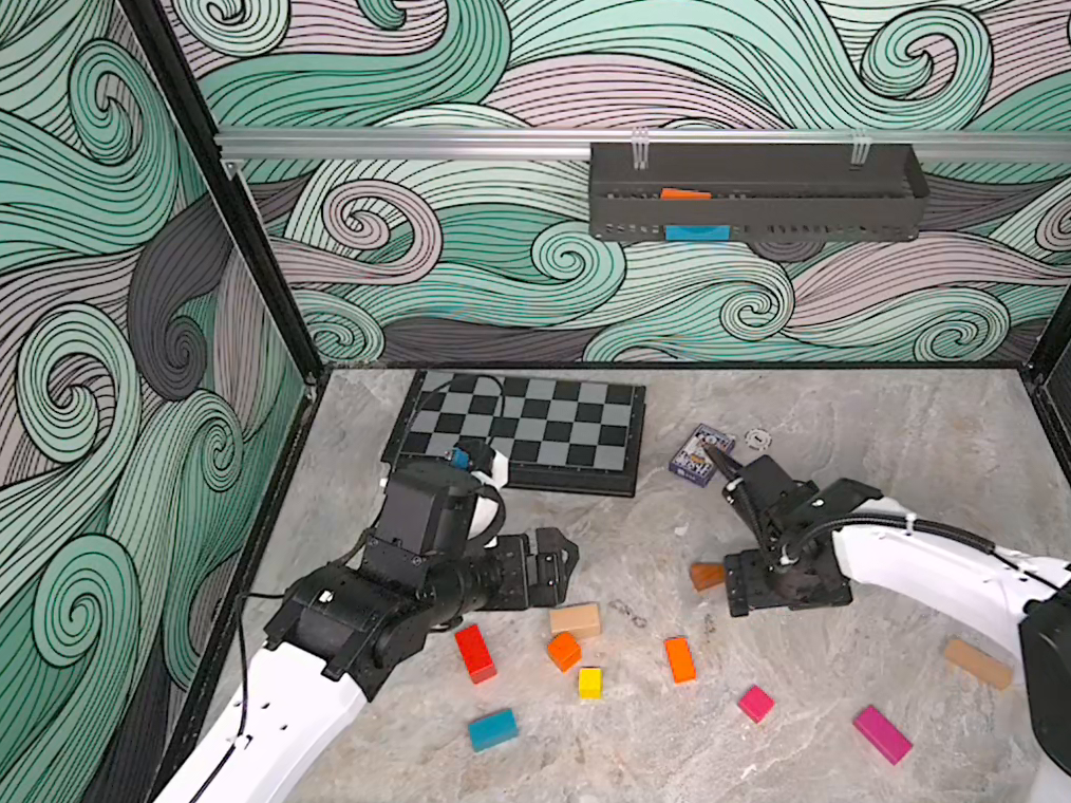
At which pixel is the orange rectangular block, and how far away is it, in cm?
(678, 652), 92.4 cm
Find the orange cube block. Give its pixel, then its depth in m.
(564, 650), 0.910 m
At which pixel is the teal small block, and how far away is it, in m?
(486, 731), 0.868 m
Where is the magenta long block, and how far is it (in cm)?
(887, 739), 85.8 cm
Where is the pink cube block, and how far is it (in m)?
(755, 704), 0.886 m
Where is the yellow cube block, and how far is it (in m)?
(590, 683), 0.879 m
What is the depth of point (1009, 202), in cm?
105.3
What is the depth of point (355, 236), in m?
1.10
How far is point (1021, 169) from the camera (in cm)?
101.6
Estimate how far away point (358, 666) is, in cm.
48.1
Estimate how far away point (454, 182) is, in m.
1.03
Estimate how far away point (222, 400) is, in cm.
103.2
